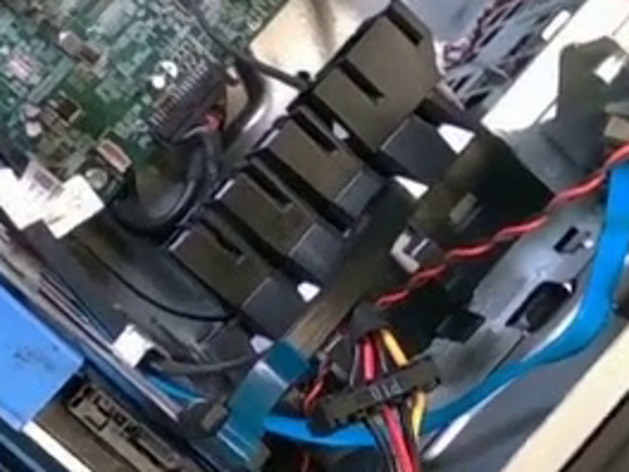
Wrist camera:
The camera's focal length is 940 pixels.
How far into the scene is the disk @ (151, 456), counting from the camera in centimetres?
21.0 centimeters.
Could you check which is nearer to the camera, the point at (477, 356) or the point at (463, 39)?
The point at (477, 356).
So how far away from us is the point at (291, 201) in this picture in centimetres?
27.8 centimeters.
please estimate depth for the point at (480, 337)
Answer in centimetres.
27.9 centimeters.
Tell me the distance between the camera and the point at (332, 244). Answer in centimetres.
27.8 centimeters.
